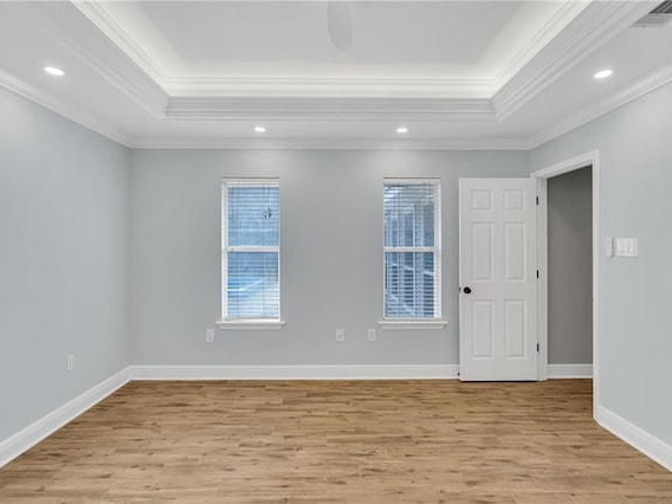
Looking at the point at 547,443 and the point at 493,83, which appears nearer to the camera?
the point at 547,443

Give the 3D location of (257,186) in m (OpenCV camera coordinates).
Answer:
(-0.85, -0.71, 4.11)

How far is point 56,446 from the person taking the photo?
105 inches

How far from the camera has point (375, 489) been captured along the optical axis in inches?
86.0

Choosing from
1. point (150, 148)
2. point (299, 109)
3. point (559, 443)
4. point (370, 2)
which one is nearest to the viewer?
point (370, 2)

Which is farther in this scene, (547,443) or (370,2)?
(547,443)

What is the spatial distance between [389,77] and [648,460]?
3399 mm

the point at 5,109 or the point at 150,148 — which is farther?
the point at 150,148

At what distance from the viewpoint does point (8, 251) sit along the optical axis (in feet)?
8.15

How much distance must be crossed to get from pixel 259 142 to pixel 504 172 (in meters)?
2.63

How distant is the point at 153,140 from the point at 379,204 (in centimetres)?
246

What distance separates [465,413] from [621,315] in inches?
55.6

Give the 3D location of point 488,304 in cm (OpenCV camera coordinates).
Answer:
(158, 55, 393)

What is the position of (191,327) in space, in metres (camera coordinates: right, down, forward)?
(-1.54, 0.80, 4.02)

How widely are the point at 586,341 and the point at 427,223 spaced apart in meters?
2.12

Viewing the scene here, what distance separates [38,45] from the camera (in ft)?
6.97

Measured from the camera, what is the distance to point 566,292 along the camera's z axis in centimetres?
406

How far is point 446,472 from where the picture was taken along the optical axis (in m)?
2.35

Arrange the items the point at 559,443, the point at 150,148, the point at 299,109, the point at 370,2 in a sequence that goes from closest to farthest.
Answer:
1. the point at 370,2
2. the point at 559,443
3. the point at 299,109
4. the point at 150,148

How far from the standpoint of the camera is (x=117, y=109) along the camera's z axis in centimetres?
311

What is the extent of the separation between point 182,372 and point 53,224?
1.93 m

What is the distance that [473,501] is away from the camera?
6.88ft

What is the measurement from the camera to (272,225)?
4098 millimetres
